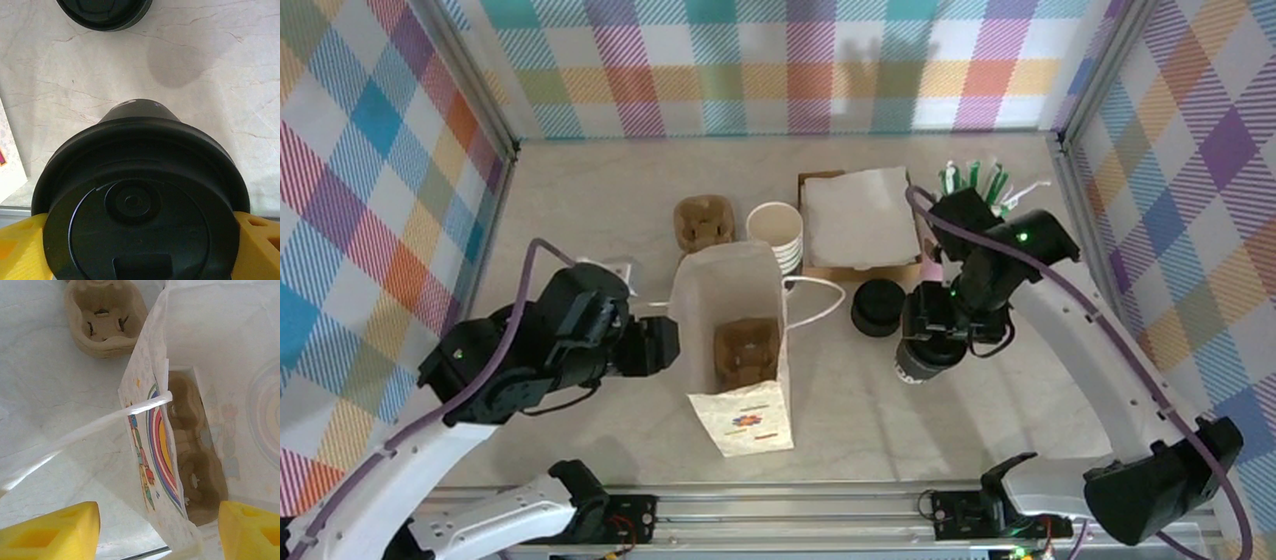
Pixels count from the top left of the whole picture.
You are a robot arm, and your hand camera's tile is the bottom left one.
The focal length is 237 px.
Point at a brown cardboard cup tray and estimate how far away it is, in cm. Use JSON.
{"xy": [193, 454], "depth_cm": 34.3}
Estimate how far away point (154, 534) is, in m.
0.35
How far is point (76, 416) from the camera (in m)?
0.34
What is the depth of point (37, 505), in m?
0.31
